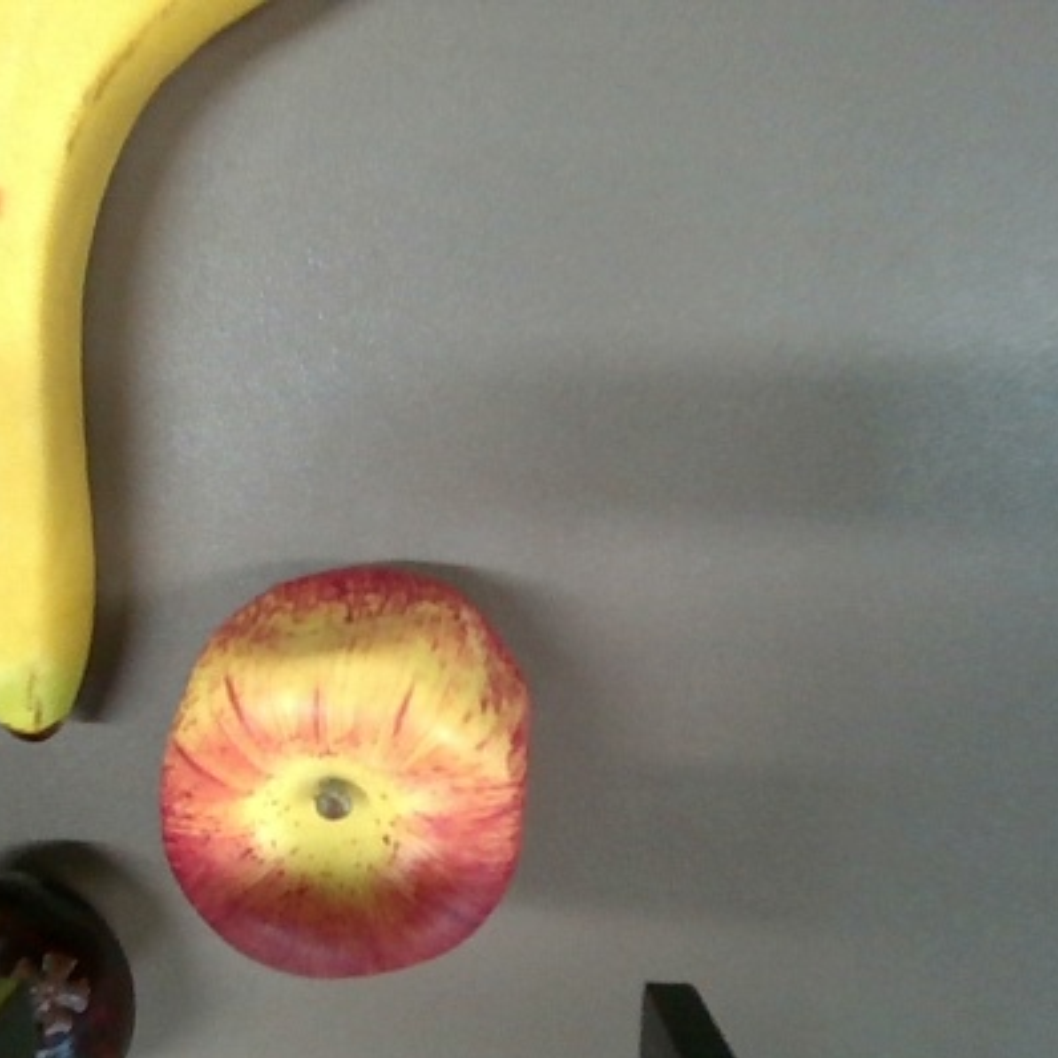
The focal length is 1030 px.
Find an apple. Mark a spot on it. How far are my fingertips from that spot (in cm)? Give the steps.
Where the fingertips would meet: pixel (337, 1038), depth: about 16.4 cm
Apple: pixel (349, 737), depth: about 16.6 cm
Ahead = object depth - fingertip depth = 16.6 - 16.4 = 0.2 cm
Right of the fingertips: about 0.2 cm
Down from the fingertips: about -4.8 cm
Straight-line distance = sqrt(ahead^2 + right^2 + down^2) = sqrt(0.2^2 + 0.2^2 + (-4.8)^2) = 4.8 cm
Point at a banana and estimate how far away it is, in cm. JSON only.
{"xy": [25, 94], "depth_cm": 17.6}
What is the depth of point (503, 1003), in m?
0.25
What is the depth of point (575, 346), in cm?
21.0
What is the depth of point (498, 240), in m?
0.21
